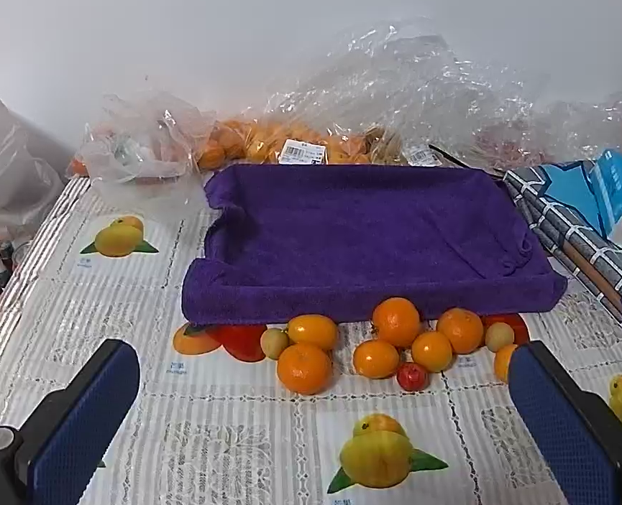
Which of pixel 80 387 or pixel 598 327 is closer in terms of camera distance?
pixel 80 387

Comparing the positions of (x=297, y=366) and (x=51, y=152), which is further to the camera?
(x=51, y=152)

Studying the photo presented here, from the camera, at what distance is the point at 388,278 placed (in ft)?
1.430

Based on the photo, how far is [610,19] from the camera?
21.43 inches

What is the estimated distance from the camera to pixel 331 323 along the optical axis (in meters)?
0.364

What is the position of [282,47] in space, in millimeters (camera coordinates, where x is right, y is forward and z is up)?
(-42, 583, 291)

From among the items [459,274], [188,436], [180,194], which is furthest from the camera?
[180,194]

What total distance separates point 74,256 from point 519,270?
48.5cm

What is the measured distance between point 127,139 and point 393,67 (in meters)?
0.381

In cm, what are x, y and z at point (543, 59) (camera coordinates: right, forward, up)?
(37.8, 59.8, 30.8)

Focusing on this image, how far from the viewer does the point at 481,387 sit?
344 mm

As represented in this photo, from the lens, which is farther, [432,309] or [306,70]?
[306,70]

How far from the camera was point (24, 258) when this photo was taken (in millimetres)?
428

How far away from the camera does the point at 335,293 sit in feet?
1.230

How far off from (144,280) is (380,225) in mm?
265

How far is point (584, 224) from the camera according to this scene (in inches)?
18.12

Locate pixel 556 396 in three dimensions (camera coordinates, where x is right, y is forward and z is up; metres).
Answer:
(0.055, 0.086, -0.034)

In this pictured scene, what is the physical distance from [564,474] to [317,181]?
47.9cm

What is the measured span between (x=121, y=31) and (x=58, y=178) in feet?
0.851

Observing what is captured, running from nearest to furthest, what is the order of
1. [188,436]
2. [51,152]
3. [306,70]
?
[188,436]
[306,70]
[51,152]

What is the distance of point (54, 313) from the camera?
375 millimetres

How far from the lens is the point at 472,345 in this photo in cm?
35.9

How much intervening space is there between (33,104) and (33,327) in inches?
17.54
